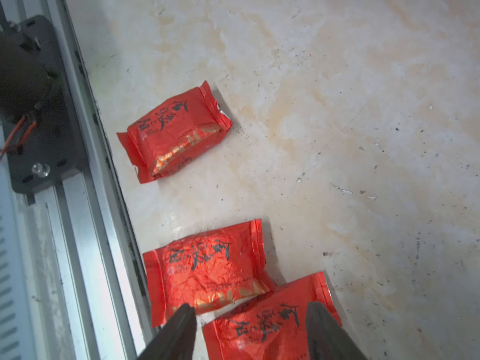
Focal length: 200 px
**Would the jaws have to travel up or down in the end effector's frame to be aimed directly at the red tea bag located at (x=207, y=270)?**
down

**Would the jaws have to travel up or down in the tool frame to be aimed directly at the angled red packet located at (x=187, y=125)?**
up

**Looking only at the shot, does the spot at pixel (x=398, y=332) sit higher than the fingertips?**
no

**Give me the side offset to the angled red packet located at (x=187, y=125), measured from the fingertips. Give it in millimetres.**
59 left

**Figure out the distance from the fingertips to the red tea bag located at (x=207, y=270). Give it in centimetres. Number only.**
6.8

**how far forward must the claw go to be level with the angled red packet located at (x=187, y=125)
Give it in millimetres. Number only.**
119

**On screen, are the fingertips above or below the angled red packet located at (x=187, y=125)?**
below

